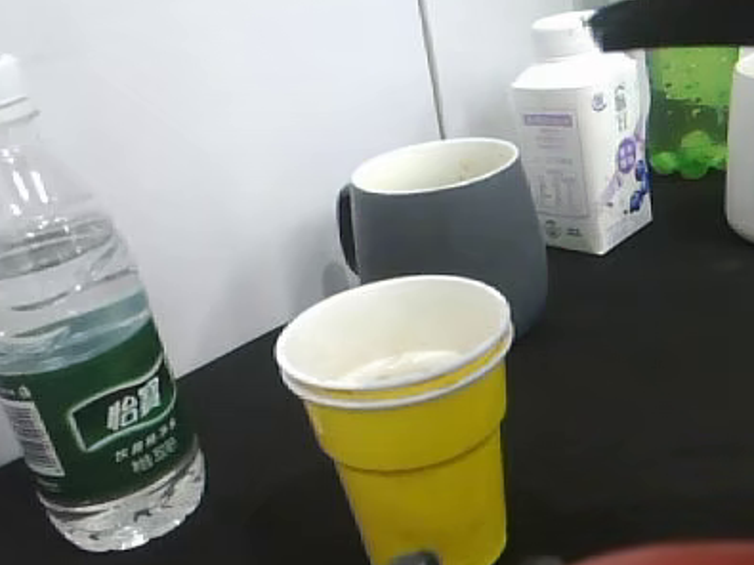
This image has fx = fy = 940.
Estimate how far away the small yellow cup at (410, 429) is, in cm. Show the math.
Physical span: about 5.9 cm
Edges: (311, 426), (501, 433)
Apparent span = sqrt((501 - 311)^2 + (433 - 426)^2) = 190 px
Depth = focal length * physical span / apparent span = 940 * 5.9 / 190 = 29.2 cm
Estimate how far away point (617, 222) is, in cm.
53.0
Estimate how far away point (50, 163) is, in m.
0.32
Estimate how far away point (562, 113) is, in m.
0.51
